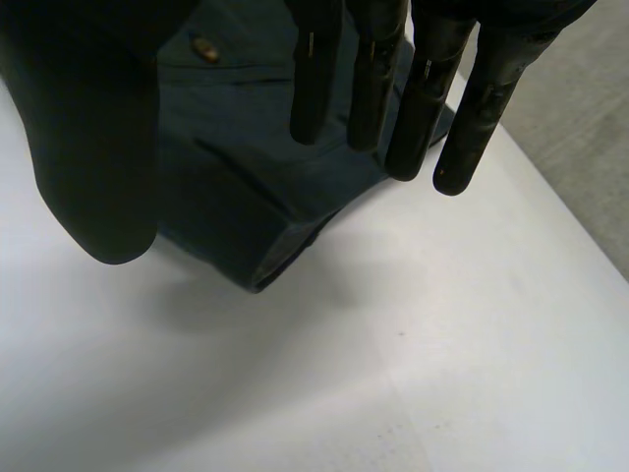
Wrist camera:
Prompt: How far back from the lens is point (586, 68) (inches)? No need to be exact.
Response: 23 inches

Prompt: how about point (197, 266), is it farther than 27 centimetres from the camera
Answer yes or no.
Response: no

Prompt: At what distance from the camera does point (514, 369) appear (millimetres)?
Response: 262 millimetres

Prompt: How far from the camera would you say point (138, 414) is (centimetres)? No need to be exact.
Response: 13 centimetres

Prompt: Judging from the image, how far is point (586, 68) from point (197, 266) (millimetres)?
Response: 683 millimetres

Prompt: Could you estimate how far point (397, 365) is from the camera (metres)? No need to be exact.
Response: 0.21 metres

